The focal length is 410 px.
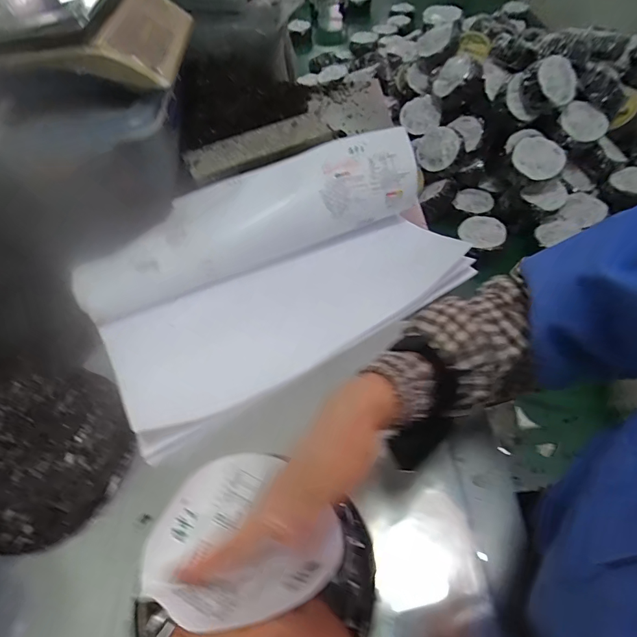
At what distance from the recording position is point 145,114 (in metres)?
0.686

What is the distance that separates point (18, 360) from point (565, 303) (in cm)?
62.3

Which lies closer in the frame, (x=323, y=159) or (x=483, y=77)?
(x=323, y=159)

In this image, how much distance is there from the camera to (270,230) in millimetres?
615

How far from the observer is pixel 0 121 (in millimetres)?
679

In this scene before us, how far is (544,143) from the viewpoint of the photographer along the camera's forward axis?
1348 mm

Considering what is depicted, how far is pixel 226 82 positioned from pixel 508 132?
1076 mm

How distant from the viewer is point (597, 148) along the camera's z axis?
4.698ft

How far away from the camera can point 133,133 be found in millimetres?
696

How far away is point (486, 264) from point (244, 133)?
0.934 metres

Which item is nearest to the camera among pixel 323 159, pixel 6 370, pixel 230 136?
pixel 6 370

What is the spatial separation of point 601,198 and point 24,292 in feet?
5.709

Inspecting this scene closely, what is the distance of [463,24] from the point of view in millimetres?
1834

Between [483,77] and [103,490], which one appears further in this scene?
[483,77]

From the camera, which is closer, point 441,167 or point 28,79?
point 28,79

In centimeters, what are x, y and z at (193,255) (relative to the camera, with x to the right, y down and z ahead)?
(-18.1, -9.1, 59.6)

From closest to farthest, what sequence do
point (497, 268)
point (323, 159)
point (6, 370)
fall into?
point (6, 370)
point (323, 159)
point (497, 268)

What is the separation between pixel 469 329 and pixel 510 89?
4.746 feet

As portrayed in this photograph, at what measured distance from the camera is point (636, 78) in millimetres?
1567

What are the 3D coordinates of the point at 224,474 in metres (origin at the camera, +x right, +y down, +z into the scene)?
(-0.083, 0.138, 0.363)

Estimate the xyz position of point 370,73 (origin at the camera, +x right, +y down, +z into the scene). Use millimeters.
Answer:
(261, -1240, 2078)

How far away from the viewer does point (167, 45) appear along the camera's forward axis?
2.538 feet

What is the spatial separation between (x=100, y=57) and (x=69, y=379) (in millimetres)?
486
